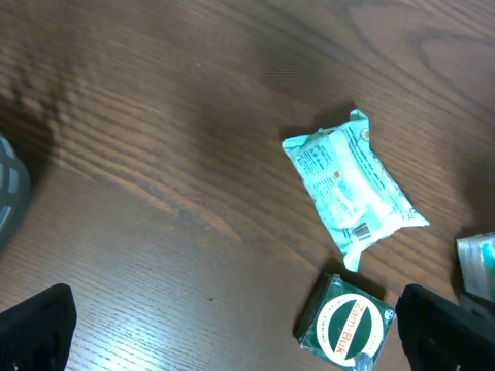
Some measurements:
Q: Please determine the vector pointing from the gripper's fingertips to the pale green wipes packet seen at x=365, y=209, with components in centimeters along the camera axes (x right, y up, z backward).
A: 10.8, 1.5, -17.7
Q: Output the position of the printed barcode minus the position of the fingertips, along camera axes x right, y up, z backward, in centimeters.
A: 10.5, -0.4, -17.6
